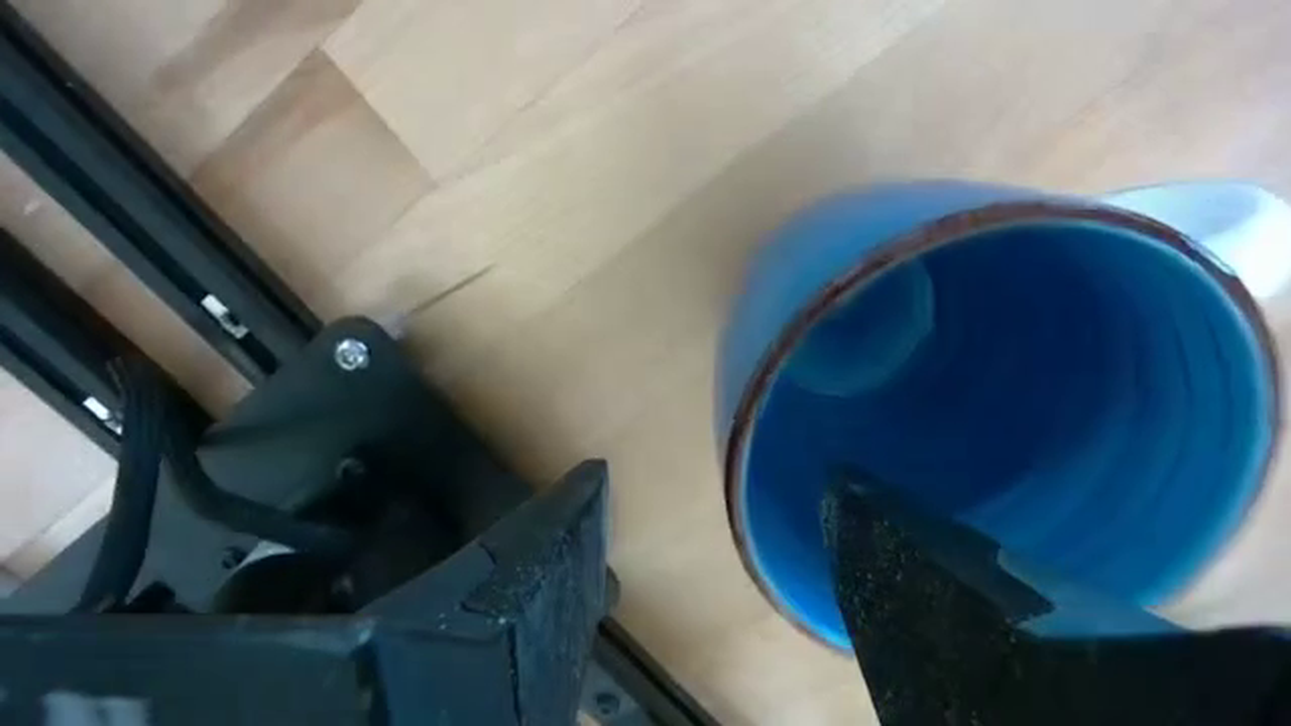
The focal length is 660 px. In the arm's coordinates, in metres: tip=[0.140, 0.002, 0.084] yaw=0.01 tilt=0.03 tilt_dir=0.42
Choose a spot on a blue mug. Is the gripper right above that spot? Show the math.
Blue mug: pixel (979, 366)
Going straight down, the gripper lands at: (676, 323)
Gap right in the image ≈ 0.078 m
Gap up in the image ≈ -0.002 m
Image right, in the arm's axes = (cos(yaw), sin(yaw)) = (cos(0.01), sin(0.01)) = (1.000, 0.010)
Image up, in the arm's axes = (-sin(yaw), cos(yaw)) = (-0.010, 1.000)
Move = gap right × image right + gap up × image up = 0.078 × (1.000, 0.010) + (-0.002) × (-0.010, 1.000) = (0.078, -0.001) m
New position = tip + move = (0.140, 0.002) + (0.078, -0.001) = (0.218, 0.001) m
Length of the move = √(0.078² + (-0.001)²) = 0.078 m
Lined up (within 0.02 m)? 0.078 ≥ 0.02, so no
